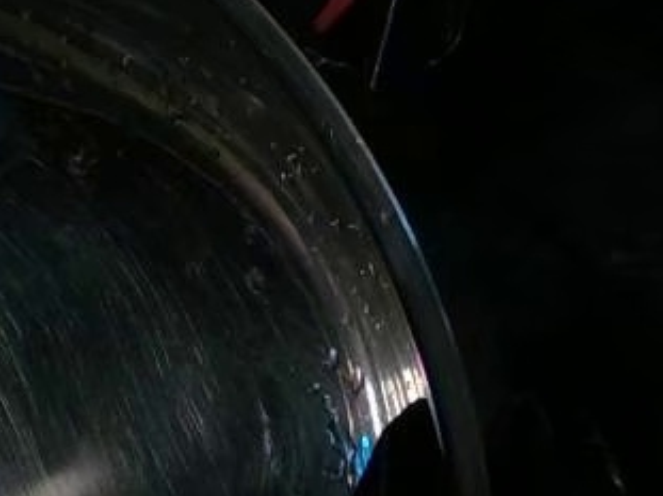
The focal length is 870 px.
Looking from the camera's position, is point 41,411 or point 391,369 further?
point 41,411

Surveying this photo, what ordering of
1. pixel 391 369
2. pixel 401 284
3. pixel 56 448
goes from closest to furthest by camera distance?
pixel 401 284
pixel 391 369
pixel 56 448

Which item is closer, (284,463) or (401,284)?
(401,284)

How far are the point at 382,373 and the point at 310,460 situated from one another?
18 mm

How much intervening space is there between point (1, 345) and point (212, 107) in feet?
0.171

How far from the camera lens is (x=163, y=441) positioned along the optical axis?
4.93 inches

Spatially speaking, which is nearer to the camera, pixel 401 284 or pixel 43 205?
pixel 401 284

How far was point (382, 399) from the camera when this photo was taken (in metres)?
0.108

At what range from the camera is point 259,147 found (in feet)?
0.371

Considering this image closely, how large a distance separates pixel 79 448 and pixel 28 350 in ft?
0.055

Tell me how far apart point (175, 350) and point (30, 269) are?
0.088 feet

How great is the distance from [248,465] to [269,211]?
35 mm

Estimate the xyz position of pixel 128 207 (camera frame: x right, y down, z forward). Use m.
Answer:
(-0.029, -0.006, 0.128)

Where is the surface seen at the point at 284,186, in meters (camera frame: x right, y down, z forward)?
(-0.006, -0.008, 0.113)

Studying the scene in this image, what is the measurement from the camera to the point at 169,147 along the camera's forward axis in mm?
123

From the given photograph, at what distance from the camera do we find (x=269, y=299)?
11.9 centimetres

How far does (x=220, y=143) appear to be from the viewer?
118mm

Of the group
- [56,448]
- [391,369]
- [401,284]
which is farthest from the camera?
[56,448]

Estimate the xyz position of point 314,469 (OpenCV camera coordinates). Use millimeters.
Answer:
(-3, 29, 115)

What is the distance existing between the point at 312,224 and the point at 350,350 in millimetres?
17

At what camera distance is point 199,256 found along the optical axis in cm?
12.4

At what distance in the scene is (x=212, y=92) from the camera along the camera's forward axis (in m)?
0.114

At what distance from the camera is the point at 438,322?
8.3 cm
